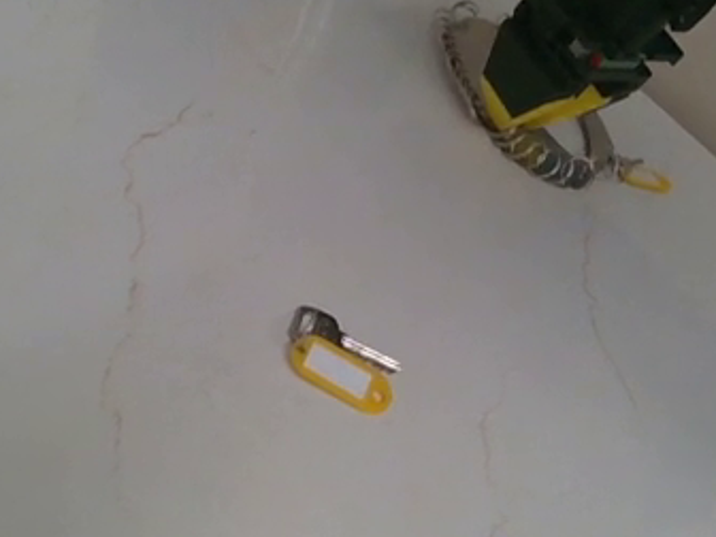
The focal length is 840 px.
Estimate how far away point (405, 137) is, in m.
0.503
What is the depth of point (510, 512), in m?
0.354
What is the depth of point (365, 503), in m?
0.327
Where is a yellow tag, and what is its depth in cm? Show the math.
Position in the image: (339, 373)
Endpoints: (293, 348), (390, 401)
Apparent span = sqrt((390 - 293)^2 + (401 - 348)^2) = 111 px
True span: about 4.8 cm
Depth = focal length * true span / apparent span = 840 * 4.8 / 111 = 36.3 cm
